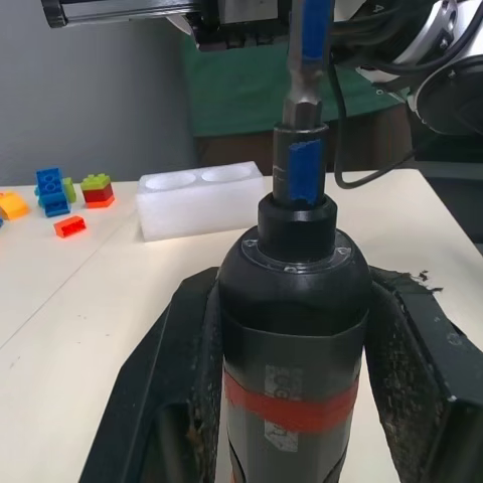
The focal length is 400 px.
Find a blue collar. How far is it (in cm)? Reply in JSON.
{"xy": [305, 169], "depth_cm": 7.0}
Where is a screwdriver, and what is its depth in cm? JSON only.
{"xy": [292, 331], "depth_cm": 7.2}
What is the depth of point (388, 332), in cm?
7.4
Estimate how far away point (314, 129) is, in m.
0.069
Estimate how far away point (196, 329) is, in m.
0.068
